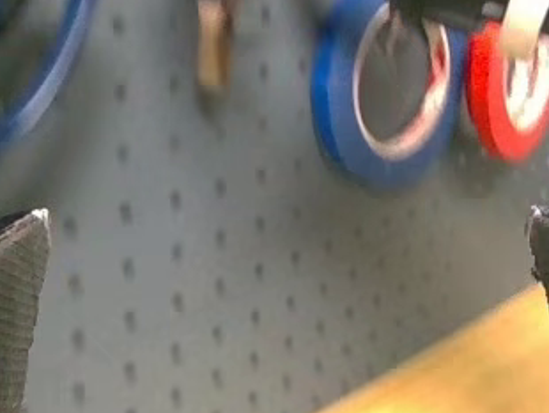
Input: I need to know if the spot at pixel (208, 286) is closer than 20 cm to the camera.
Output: No
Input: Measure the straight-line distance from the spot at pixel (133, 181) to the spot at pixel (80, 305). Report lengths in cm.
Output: 5.5
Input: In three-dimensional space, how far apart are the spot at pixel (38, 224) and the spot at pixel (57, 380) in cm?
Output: 21.0
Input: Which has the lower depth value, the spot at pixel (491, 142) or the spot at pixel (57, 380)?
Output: spot at pixel (57, 380)
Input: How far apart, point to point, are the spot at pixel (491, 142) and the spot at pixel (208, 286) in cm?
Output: 18.9
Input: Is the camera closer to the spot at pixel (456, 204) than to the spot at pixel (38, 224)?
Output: No
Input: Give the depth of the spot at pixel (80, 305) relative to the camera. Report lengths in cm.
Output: 28.3
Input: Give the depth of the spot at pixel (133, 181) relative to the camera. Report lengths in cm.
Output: 27.8
